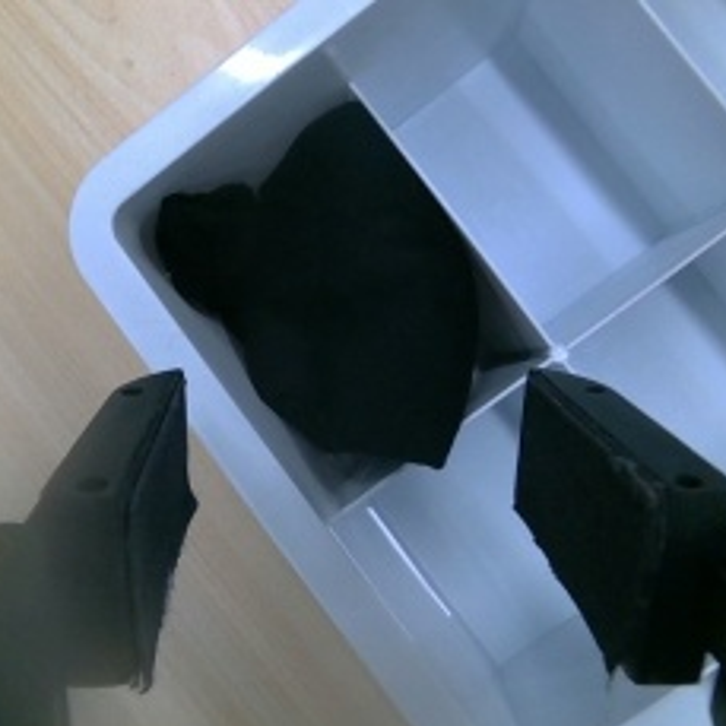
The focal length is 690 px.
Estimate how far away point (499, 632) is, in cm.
20.3
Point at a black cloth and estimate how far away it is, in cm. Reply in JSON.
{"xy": [324, 261], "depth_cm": 15.3}
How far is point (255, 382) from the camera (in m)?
0.156
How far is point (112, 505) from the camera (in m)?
0.068
